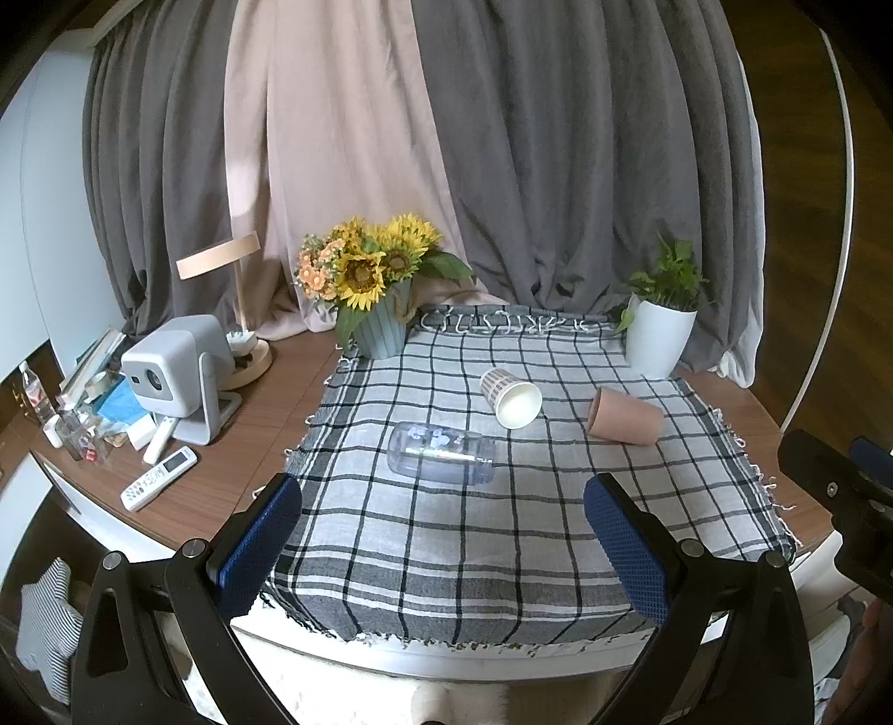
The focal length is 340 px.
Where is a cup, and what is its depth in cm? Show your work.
Location: (516, 401)
Edge pixels: (491, 406), (532, 383)
Size in the image = √((532 - 491)² + (406 - 383)²) = 47 px
Physical size ≈ 6.8 cm
Distance = focal length × physical size / size in the image = 340 × 6.8 / 47 = 49.2 cm
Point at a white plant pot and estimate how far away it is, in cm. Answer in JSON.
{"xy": [658, 333], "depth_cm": 53.4}
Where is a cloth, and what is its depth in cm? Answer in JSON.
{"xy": [385, 552], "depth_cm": 33.7}
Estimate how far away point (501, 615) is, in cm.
27.3
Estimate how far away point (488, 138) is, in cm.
52.1
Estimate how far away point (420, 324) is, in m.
0.770
